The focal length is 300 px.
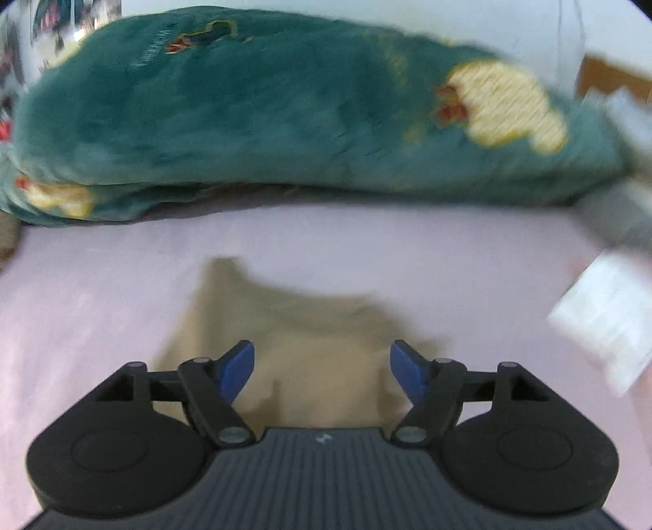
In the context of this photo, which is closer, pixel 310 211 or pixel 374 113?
pixel 374 113

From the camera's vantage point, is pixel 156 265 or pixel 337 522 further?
pixel 156 265

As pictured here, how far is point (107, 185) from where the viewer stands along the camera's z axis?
399 mm

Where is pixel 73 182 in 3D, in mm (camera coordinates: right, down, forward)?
(-441, -160, 371)

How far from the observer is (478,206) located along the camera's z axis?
0.514 m

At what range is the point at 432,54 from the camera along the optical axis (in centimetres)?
39.4

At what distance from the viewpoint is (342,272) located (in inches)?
15.03

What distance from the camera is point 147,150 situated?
35.3cm

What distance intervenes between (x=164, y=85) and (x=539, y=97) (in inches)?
23.81

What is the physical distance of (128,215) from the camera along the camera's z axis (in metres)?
0.444

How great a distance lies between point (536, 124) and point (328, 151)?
358 mm

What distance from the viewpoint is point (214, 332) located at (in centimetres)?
28.1

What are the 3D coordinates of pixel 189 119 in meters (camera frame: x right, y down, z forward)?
(-0.190, -0.216, 0.351)

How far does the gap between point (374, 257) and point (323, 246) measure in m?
0.072

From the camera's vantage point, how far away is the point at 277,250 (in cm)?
41.1

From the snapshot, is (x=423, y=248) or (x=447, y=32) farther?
(x=447, y=32)

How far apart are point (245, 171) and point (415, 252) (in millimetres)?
273

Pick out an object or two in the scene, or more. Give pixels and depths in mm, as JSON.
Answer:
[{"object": "dark teal plush blanket", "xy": [265, 114], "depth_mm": 372}]
